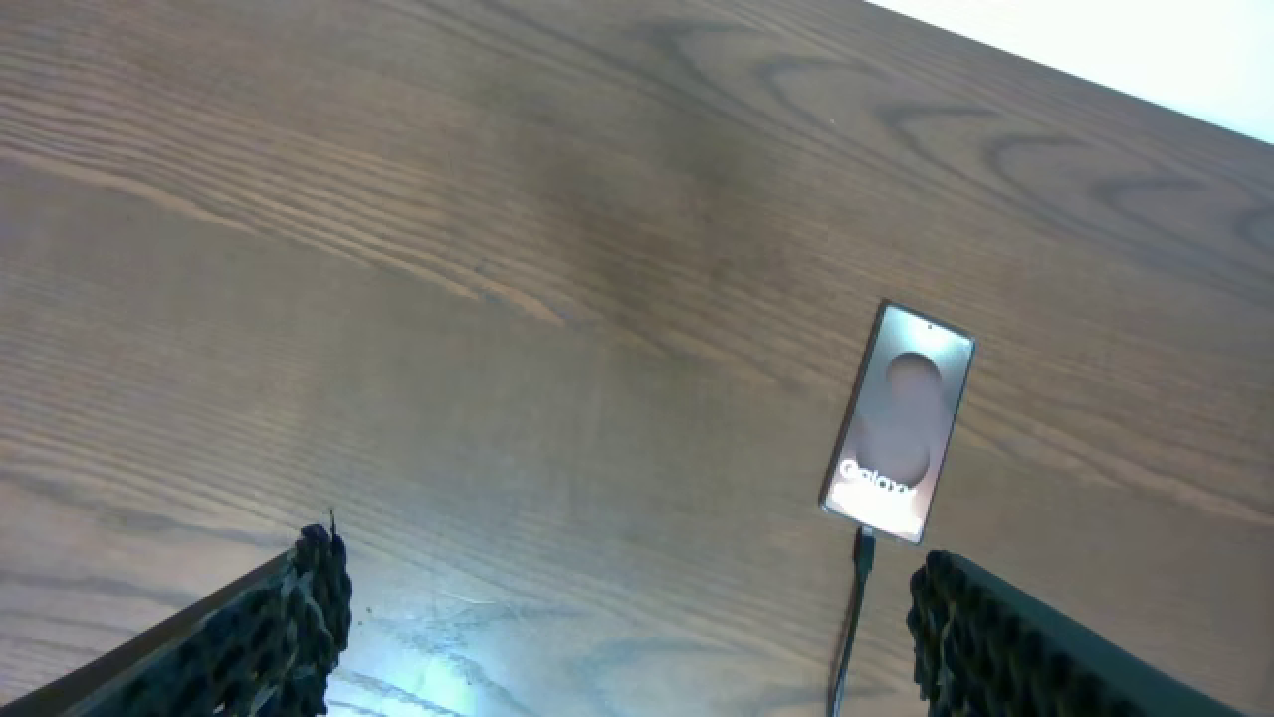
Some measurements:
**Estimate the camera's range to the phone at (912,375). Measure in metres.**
Around 0.477 m.

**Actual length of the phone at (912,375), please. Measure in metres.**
Around 0.161 m.

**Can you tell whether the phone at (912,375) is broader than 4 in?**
No.

